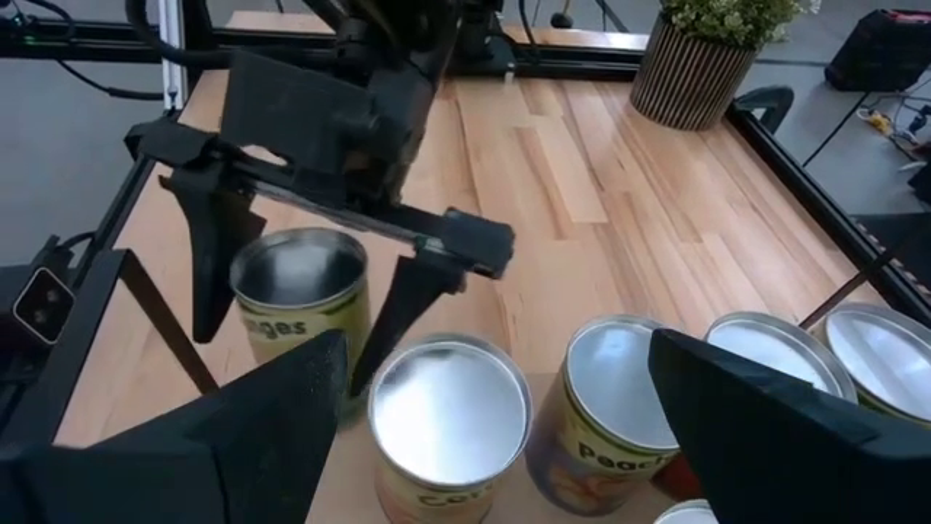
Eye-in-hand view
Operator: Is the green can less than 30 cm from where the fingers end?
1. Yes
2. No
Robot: 1. Yes
